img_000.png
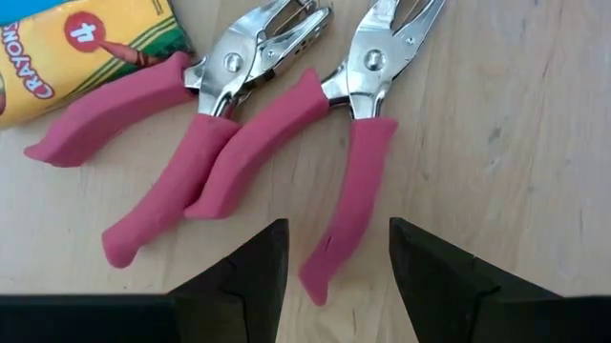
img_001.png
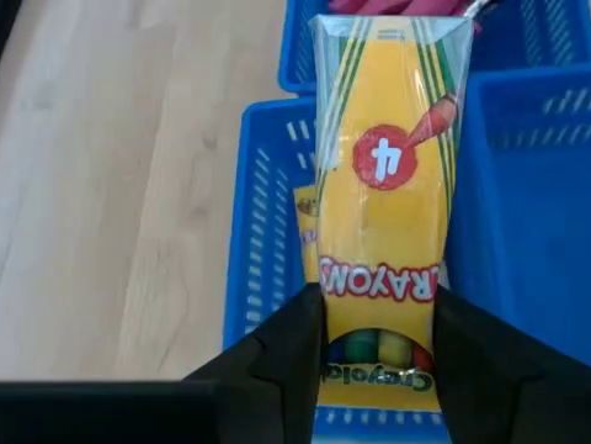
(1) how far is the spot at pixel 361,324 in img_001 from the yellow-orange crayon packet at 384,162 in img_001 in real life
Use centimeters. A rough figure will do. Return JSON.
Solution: {"estimate_cm": 4}
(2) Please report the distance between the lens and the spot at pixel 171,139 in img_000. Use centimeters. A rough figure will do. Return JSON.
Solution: {"estimate_cm": 13}
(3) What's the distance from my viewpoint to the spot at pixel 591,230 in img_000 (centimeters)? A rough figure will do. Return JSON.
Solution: {"estimate_cm": 12}
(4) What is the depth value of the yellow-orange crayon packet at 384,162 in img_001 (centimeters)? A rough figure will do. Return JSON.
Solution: {"estimate_cm": 8}
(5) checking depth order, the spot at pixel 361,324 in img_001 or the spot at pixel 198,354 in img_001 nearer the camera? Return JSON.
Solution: {"estimate": "spot at pixel 361,324 in img_001"}
